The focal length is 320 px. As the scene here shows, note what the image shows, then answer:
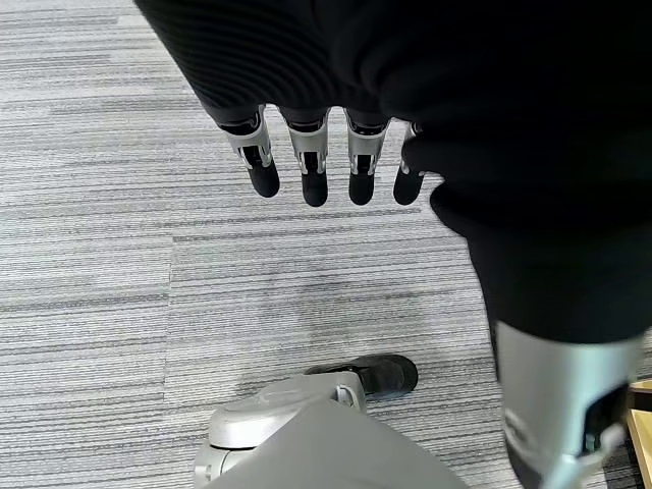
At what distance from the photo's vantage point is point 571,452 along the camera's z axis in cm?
7.9

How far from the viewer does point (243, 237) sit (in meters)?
0.528

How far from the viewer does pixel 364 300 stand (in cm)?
51.0

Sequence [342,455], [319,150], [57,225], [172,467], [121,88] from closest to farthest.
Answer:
1. [342,455]
2. [319,150]
3. [172,467]
4. [57,225]
5. [121,88]

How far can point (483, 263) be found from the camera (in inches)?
2.78

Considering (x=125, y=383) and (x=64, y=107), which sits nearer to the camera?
(x=125, y=383)

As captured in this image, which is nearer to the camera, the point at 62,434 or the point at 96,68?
the point at 62,434

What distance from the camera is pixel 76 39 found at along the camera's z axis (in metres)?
0.624

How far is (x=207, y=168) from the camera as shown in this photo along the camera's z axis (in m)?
0.559

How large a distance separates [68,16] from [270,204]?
0.598 m

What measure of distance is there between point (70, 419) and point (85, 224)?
0.956ft

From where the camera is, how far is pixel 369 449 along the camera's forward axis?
5.82 inches

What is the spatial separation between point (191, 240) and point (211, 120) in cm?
23.6

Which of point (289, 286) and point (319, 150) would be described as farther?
point (289, 286)

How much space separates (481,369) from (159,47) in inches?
32.91

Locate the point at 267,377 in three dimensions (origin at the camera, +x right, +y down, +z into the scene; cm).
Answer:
(-9.7, 16.9, 47.1)

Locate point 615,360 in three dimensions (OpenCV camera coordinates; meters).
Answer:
(0.059, 0.020, 0.066)

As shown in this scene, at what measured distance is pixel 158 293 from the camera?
0.494 m

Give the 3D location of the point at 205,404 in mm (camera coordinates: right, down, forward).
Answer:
(-183, 204, 459)

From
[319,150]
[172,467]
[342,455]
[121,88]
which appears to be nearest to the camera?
[342,455]

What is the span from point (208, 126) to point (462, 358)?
1.934ft

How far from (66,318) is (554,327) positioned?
60.9 centimetres

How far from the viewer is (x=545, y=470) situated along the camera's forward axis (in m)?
0.084
